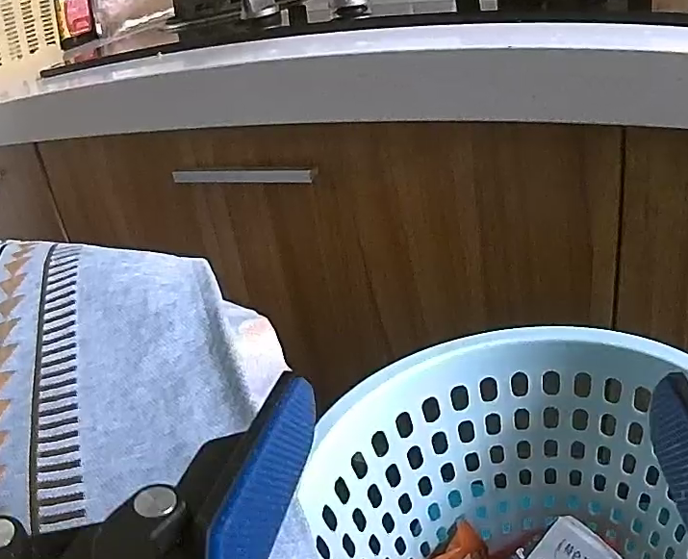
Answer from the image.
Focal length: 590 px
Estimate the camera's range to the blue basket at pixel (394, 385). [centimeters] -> It's roughly 35.4 centimeters from the lens.
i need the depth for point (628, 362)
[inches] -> Around 13.0 inches.
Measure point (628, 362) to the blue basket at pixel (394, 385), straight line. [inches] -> Approximately 5.7 inches.
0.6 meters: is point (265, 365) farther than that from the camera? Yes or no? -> No
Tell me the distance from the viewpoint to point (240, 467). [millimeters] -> Its depth is about 91 millimeters.
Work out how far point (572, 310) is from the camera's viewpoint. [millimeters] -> The depth is 433 millimeters.
